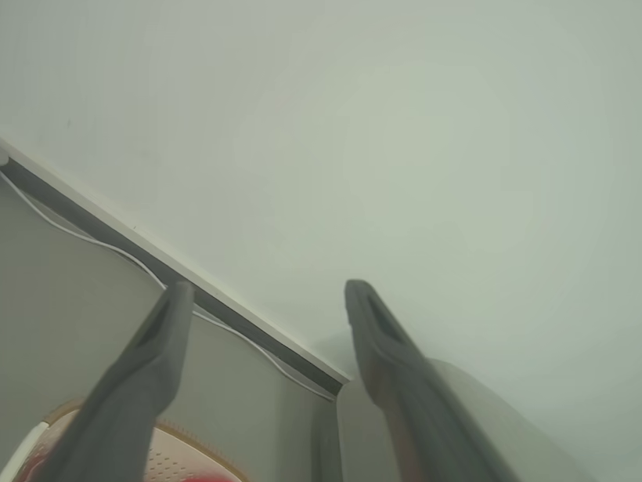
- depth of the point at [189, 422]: 59.8 cm
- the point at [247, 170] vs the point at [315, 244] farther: The point at [315, 244]
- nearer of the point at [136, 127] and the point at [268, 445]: The point at [136, 127]
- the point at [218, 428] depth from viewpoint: 63.8 cm
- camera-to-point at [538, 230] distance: 70.3 cm
